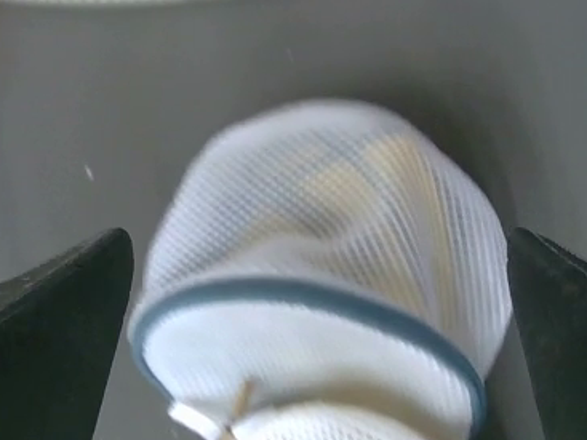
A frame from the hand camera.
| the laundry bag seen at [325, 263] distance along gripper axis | 1.9 in |
